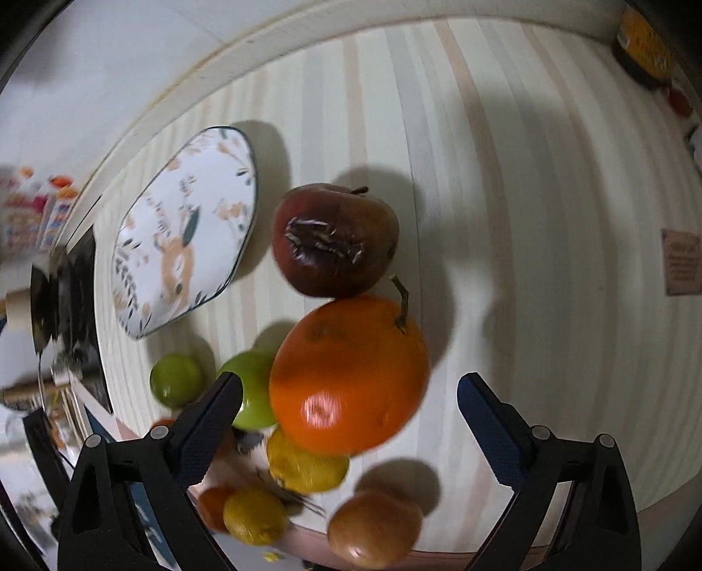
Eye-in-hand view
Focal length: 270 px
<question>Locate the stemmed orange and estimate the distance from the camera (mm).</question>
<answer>(349, 374), 112 millimeters</answer>
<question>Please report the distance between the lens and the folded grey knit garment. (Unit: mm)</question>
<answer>I can't find the folded grey knit garment in this picture.</answer>
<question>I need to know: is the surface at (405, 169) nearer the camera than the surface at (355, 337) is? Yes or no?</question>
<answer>No.</answer>
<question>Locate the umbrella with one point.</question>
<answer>No umbrella in view, so I can't say.</answer>
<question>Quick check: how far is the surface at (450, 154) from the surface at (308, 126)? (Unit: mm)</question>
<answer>110 millimeters.</answer>
